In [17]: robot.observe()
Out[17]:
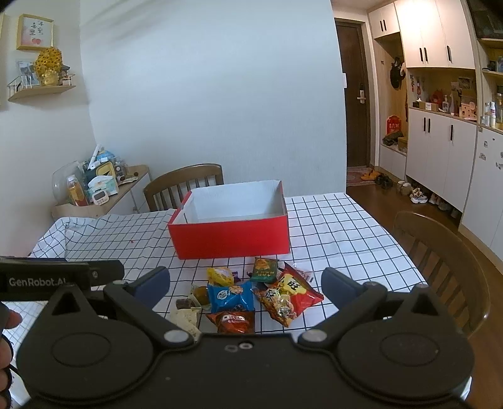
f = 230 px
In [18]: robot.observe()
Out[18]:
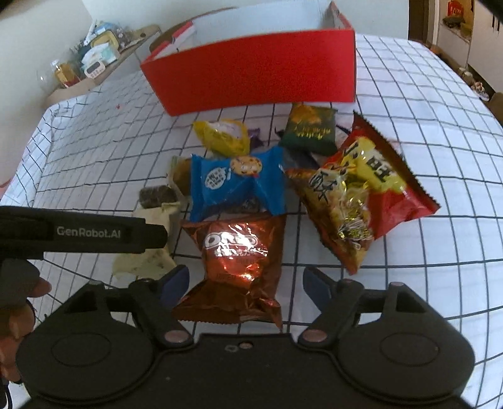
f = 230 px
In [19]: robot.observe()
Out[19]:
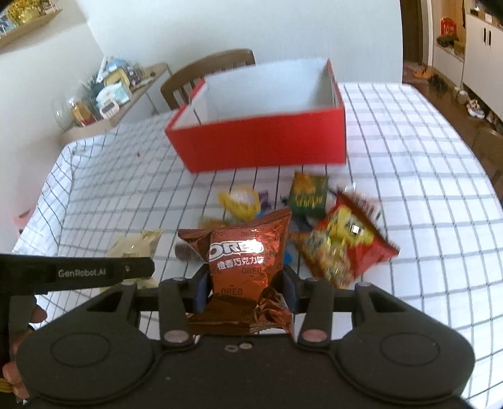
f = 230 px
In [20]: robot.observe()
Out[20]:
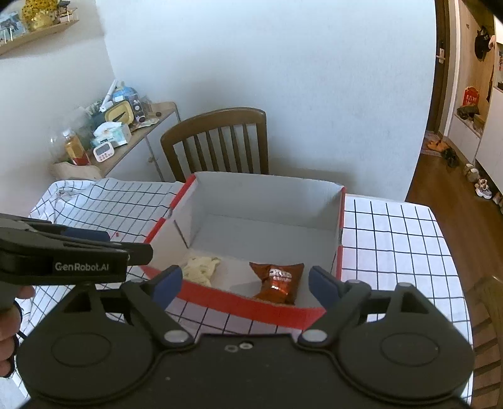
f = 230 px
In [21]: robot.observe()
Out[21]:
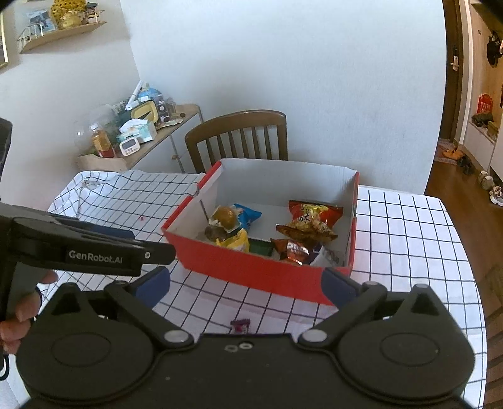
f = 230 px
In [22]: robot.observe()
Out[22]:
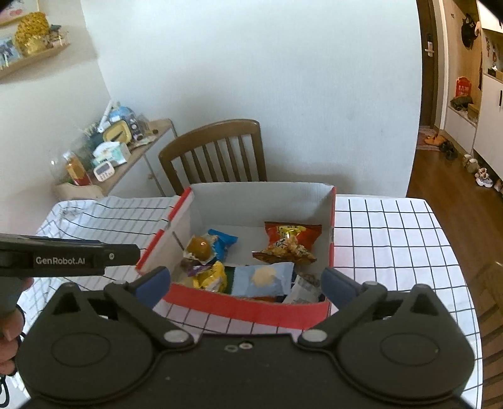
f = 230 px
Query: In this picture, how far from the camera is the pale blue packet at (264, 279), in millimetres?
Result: The distance from the camera to the pale blue packet at (264, 279) is 309 millimeters.
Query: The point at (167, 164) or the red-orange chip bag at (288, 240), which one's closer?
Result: In the comparison between the red-orange chip bag at (288, 240) and the point at (167, 164), the closer to the camera is the red-orange chip bag at (288, 240).
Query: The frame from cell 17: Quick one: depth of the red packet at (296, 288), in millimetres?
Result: The distance between the camera and the red packet at (296, 288) comes out to 375 millimeters.
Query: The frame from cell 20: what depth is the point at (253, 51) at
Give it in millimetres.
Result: Seen from the camera, the point at (253, 51) lies at a depth of 843 millimeters.
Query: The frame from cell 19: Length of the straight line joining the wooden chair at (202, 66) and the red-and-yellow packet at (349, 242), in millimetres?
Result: As the crow flies, the wooden chair at (202, 66) to the red-and-yellow packet at (349, 242) is 1017 millimeters.
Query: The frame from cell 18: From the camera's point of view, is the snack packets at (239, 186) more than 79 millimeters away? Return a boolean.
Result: true
